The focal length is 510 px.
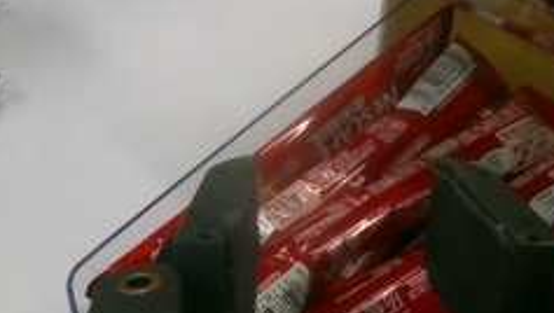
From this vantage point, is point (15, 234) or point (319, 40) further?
point (319, 40)

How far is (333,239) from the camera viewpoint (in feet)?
0.45

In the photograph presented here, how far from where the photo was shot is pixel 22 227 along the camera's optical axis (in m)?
0.22

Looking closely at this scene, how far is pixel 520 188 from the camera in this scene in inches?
5.46

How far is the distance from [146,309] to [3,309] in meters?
0.16

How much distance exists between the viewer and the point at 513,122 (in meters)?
0.16

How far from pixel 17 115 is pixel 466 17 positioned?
0.727 feet

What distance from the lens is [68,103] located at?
27.3 centimetres

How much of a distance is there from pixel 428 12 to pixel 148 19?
20.2cm

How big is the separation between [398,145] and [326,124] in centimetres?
2.3

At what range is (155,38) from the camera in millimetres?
308

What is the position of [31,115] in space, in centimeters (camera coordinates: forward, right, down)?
(26.7, -12.6, -2.1)

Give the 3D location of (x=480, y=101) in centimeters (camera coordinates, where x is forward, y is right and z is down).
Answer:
(17.1, 6.9, -1.9)

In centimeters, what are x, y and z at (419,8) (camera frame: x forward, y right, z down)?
(17.2, 4.9, -5.1)

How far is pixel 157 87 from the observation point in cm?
27.8

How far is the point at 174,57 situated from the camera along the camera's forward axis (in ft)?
0.97

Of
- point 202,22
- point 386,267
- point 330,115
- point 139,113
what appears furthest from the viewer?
point 202,22

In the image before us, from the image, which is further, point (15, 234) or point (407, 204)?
point (15, 234)

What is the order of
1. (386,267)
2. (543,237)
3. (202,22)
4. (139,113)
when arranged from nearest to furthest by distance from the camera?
1. (543,237)
2. (386,267)
3. (139,113)
4. (202,22)

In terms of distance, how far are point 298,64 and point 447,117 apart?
137 millimetres

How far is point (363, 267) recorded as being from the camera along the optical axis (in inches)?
5.42

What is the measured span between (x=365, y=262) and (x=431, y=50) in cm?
8.3

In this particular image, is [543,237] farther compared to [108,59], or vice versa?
[108,59]
